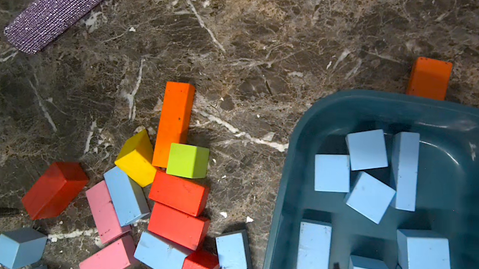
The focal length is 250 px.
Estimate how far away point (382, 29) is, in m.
0.25
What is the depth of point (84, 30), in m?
0.33
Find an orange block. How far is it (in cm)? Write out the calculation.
Position in the image: (429, 79)
Edges: (411, 74), (448, 83)
Span in pixels = sqrt((448 - 411)^2 + (83 - 74)^2) = 38 px
Actual span ≈ 3.3 cm
Distance from the camera = focal length * actual span / span in pixels = 250 * 3.3 / 38 = 21.7 cm
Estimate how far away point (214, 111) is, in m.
0.28
